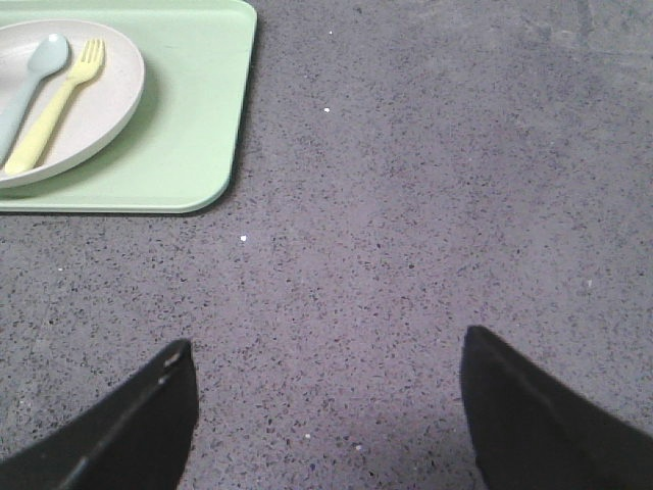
The image puts the spot at x=375, y=291 at a depth of 32.5 centimetres.
In this image, the depth of the spot at x=252, y=364 is roughly 29.8 centimetres.
Looking through the camera, the spot at x=488, y=139 is about 40.4 centimetres away.
